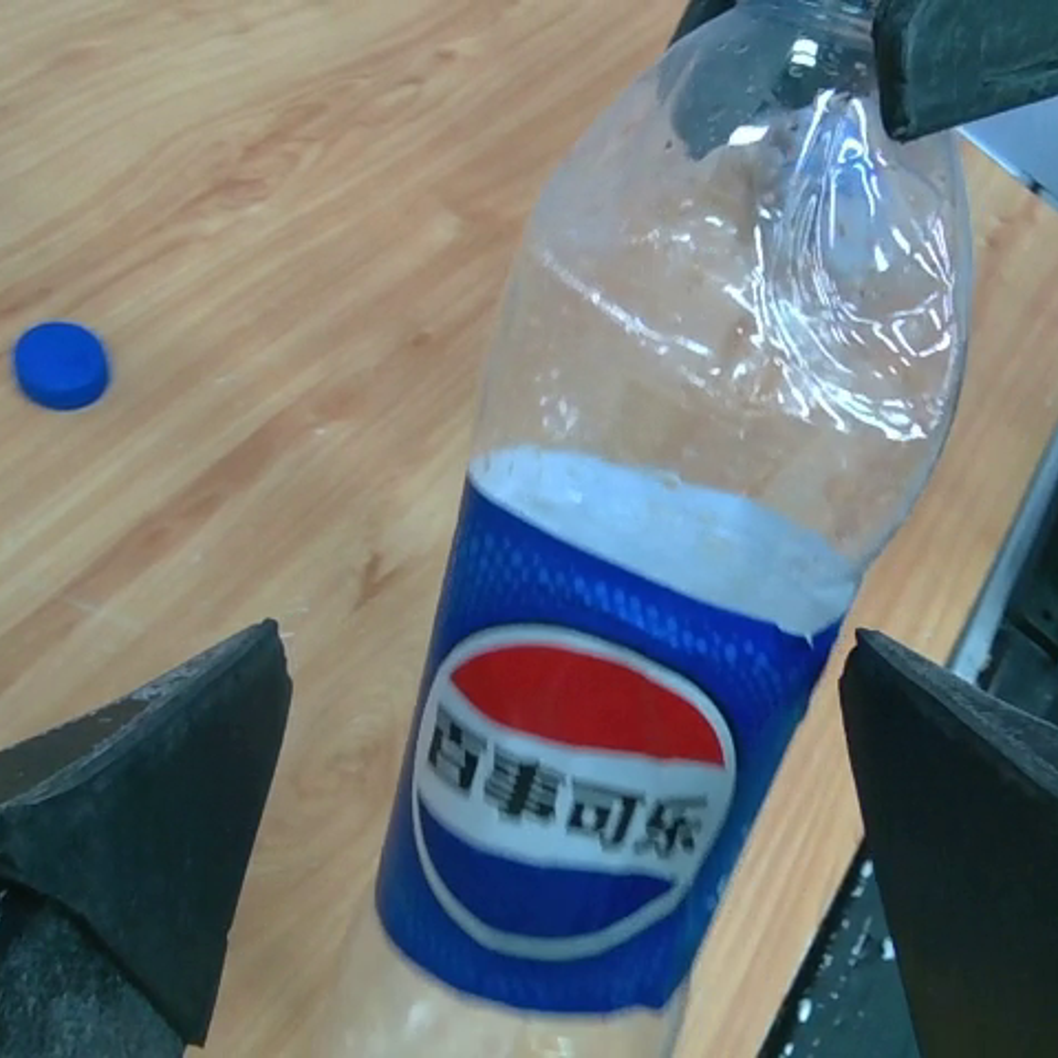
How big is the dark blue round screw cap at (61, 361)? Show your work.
True size ≈ 3.1 cm
Edges: (61, 322), (61, 408)
Size in pixels = 408 - 322 = 86 px
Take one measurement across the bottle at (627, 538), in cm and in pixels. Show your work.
True size ≈ 5.4 cm
Edges: (464, 498), (854, 594)
Size in pixels = √((854 - 464)² + (594 - 498)²) = 402 px
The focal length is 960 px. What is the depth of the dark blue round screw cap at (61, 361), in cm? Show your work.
Depth = focal length · true size / size in pixels = 960 · 3.1 / 86 = 34.6 cm
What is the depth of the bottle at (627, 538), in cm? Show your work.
Depth = focal length · true size / size in pixels = 960 · 5.4 / 402 = 12.9 cm
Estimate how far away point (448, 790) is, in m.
0.131
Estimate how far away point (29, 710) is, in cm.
28.5
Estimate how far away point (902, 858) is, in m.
0.123
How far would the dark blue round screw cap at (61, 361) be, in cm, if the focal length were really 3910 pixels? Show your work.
Depth = focal length · true size / size in pixels = 3910 · 3.1 / 86 = 140.9 cm
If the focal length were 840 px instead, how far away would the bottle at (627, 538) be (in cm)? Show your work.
Depth = focal length · true size / size in pixels = 840 · 5.4 / 402 = 11.3 cm
